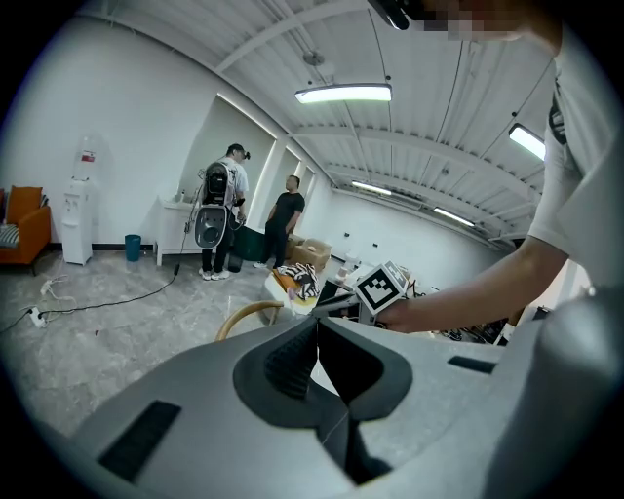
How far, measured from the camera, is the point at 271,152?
107.21 inches

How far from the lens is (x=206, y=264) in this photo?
157.5 centimetres

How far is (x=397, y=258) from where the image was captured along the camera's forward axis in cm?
430.9

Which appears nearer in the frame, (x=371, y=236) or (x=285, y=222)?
(x=285, y=222)

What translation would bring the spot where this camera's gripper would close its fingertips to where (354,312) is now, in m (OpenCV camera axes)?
(0.068, 0.069, 0.150)

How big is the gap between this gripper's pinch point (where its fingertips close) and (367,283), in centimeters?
14.8

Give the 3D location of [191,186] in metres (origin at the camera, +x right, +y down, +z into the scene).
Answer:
(-1.844, -0.924, 1.740)

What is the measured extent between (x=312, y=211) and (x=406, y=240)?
3.08 m

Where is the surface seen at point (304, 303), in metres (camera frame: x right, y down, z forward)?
(-0.097, 0.568, 1.438)

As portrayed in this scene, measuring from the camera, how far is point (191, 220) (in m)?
1.52

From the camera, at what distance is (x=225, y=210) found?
136.4cm

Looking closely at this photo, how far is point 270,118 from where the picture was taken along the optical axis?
226.4cm

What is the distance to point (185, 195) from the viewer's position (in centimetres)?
170.6

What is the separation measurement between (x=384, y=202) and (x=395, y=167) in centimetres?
150.6

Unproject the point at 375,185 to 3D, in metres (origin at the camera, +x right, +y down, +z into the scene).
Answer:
(1.702, -1.725, 3.719)

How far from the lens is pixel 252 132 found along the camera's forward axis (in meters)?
2.17

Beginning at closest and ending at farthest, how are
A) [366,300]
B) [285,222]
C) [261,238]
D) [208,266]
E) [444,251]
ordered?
[366,300] → [208,266] → [285,222] → [261,238] → [444,251]

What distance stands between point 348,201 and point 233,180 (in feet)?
13.22

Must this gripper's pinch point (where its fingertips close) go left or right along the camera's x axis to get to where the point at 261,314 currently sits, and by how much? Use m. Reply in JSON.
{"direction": "left", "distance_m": 0.562}

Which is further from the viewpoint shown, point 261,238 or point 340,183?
point 340,183

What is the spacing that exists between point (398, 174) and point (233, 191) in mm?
3495

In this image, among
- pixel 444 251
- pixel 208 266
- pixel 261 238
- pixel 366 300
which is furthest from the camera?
pixel 444 251

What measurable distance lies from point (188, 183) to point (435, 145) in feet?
11.90

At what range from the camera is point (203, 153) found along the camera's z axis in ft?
5.48

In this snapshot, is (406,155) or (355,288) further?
(406,155)

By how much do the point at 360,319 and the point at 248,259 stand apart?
8.695ft

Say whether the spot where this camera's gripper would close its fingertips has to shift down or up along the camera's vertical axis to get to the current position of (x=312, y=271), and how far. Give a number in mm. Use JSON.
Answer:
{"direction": "down", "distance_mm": 241}
